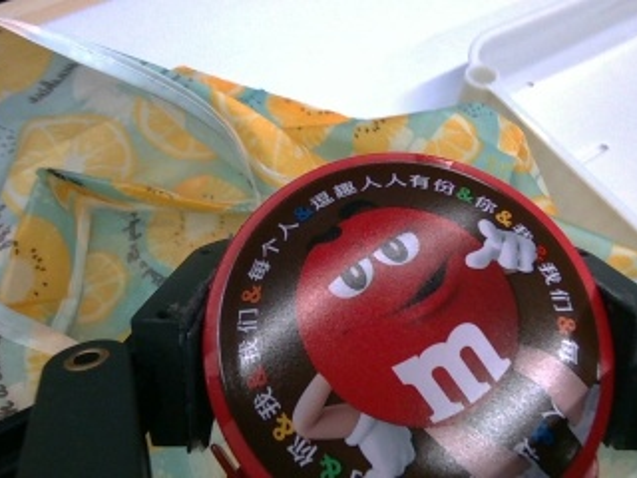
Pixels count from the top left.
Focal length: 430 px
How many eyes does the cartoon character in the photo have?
The cartoon character has two eyes.
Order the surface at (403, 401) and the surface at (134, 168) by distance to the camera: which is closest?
the surface at (403, 401)
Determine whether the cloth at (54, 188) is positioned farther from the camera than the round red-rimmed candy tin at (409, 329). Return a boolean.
true
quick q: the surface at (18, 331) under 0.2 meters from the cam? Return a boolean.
true
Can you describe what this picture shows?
A black gripper holds a round, red-rimmed container with a red M&M's character and Chinese writing on it, above a citrus-print fabric and a white surface.
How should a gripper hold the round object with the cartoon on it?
Grip it firmly on opposite sides of its rim, without squeezing so hard that it dents or slips out.
